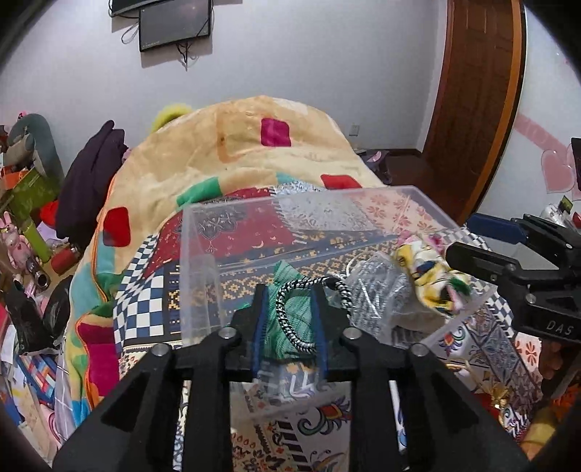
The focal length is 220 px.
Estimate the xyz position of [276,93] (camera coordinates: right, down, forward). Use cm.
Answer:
(-9.2, -89.1, 120.7)

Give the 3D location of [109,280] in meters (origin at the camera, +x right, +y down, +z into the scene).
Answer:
(-0.353, 0.089, 0.322)

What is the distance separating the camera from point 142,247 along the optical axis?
302 millimetres

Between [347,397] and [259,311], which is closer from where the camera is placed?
[259,311]

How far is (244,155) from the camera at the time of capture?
506mm

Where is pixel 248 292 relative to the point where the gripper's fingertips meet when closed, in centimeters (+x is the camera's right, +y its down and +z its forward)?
(-4.0, 1.9, 7.3)

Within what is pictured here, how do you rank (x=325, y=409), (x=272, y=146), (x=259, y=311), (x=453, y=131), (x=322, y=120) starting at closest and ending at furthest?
1. (x=259, y=311)
2. (x=325, y=409)
3. (x=272, y=146)
4. (x=322, y=120)
5. (x=453, y=131)

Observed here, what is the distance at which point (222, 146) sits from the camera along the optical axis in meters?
0.509

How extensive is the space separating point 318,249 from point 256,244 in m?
0.072

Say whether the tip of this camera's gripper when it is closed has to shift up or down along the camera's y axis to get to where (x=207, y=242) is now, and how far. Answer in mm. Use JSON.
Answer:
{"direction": "up", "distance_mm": 27}

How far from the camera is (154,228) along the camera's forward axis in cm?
41.0

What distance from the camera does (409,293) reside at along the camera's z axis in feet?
0.444

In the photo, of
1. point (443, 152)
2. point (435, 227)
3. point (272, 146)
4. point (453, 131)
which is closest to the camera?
point (435, 227)

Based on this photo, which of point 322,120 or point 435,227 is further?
point 322,120

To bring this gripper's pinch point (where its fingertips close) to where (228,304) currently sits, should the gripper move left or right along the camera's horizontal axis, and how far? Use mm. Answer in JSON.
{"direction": "left", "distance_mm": 57}

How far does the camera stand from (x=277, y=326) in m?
0.147

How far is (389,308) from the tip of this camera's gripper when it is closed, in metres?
0.067

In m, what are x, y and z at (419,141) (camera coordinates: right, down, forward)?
(1.317, -0.952, 1.871)

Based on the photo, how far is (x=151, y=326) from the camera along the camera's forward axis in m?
0.162

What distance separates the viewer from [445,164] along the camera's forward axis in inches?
64.50

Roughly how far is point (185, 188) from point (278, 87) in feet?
3.672

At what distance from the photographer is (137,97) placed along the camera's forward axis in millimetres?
874

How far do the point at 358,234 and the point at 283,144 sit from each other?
1.292ft

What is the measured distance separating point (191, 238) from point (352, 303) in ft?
0.391

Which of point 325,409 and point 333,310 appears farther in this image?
point 325,409

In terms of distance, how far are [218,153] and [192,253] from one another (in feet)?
1.428

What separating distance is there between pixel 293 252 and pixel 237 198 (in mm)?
162
